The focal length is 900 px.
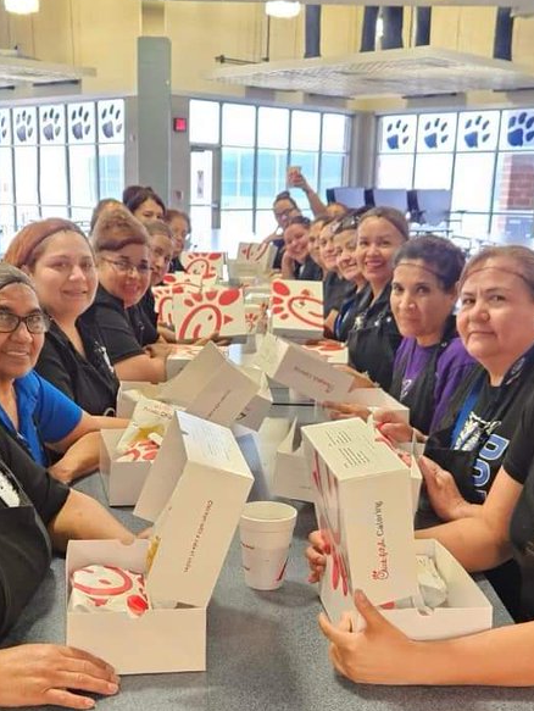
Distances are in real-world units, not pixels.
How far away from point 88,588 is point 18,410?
37.5 inches

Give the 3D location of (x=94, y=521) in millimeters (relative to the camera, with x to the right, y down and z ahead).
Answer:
(-345, 332, 1758)

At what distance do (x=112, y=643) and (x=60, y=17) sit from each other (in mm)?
15410

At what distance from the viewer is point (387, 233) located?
3.92m

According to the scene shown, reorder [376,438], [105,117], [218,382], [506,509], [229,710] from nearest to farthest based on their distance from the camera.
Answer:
[229,710]
[376,438]
[506,509]
[218,382]
[105,117]

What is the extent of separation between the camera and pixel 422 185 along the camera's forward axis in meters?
18.6

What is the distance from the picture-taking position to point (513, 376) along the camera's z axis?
219 cm

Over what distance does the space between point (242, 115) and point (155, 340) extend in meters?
12.9

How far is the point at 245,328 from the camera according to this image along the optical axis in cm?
406

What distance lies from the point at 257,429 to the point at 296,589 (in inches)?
44.5

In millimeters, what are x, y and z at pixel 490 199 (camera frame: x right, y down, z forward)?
(4303, -2949, 17991)

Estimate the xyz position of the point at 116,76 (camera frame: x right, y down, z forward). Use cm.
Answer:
(-241, -439, 1482)

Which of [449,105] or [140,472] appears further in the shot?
[449,105]

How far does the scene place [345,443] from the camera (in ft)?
4.55

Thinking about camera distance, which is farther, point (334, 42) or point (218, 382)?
point (334, 42)

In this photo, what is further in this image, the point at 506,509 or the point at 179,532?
the point at 506,509

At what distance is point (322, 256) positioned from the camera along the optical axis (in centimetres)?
579

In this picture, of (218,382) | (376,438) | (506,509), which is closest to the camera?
(376,438)

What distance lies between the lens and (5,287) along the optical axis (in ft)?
6.58

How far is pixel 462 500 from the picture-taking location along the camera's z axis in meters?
2.07

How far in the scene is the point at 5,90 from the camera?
52.1 feet

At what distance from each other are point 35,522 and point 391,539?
2.17 ft

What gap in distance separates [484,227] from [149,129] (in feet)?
25.9
